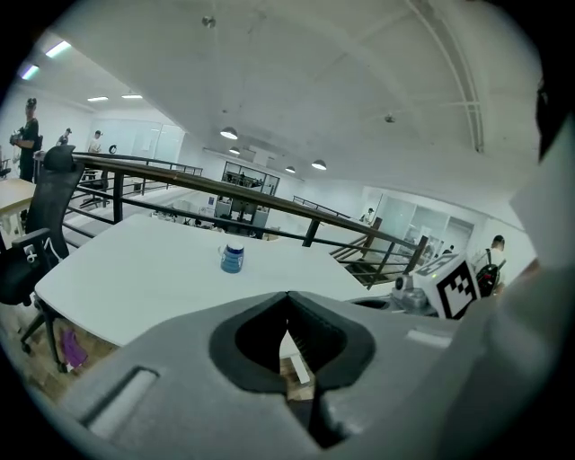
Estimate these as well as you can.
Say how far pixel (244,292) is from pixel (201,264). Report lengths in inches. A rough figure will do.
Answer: approximately 7 inches
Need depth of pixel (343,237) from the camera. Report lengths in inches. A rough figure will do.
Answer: approximately 144 inches
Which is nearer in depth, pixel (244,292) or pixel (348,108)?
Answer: pixel (244,292)
